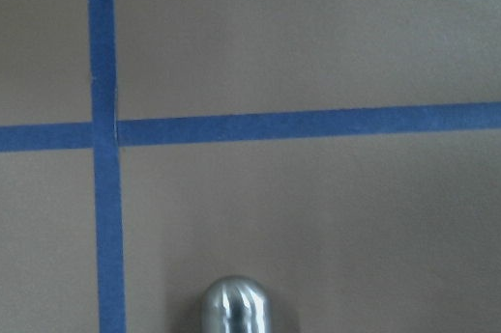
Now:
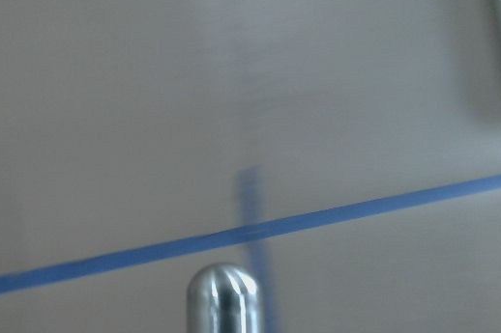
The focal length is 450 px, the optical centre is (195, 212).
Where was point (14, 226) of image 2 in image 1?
out of view
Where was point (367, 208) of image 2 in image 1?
out of view
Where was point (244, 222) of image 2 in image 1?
out of view
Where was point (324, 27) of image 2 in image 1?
out of view
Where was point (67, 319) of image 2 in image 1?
out of view
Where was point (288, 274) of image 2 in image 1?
out of view
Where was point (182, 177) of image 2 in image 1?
out of view
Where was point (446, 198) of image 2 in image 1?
out of view
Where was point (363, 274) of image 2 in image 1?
out of view
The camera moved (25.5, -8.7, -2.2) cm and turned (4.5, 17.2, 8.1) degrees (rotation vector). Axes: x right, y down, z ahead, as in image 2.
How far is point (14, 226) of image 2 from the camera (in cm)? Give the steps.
In image 1: out of view, so can't triangulate
Depth by eye ≈ 24.4 cm
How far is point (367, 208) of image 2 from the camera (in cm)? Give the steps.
In image 1: out of view, so can't triangulate
Depth by eye ≈ 29.9 cm
